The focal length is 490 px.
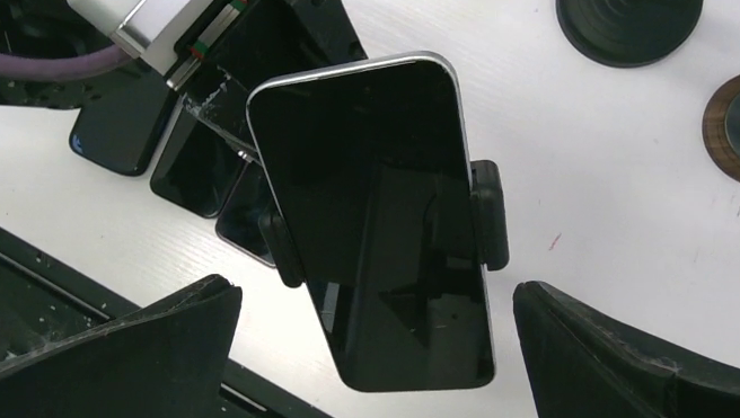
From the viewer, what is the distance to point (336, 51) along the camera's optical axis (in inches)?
8.45

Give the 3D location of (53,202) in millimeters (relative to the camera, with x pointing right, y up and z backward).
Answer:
(-286, 6, -445)

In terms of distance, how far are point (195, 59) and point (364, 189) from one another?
0.283ft

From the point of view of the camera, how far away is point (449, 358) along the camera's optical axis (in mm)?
205

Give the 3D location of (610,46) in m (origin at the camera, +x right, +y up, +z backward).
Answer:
(0.192, 0.129, -0.382)

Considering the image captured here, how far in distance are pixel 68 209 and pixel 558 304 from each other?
1.505ft

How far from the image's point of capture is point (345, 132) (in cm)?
15.5

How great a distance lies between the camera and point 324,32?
0.679 ft

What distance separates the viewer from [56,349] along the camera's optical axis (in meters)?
0.081

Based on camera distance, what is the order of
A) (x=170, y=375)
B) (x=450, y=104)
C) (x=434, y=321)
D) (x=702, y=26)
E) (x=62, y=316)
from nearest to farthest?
1. (x=170, y=375)
2. (x=450, y=104)
3. (x=434, y=321)
4. (x=702, y=26)
5. (x=62, y=316)

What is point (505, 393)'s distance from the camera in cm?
38.6

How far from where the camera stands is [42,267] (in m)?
0.443

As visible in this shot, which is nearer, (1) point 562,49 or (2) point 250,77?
(2) point 250,77

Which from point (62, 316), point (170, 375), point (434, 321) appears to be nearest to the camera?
point (170, 375)

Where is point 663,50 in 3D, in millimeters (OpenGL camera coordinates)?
(233, 126, -378)

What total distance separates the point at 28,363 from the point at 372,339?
144 millimetres

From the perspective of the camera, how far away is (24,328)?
43.8 centimetres

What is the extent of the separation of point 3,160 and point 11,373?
0.489 meters

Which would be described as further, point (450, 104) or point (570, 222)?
point (570, 222)

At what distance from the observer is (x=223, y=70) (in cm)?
19.1

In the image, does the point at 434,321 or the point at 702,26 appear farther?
the point at 702,26

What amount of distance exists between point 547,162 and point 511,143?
3.3 cm

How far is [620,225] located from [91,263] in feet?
1.490
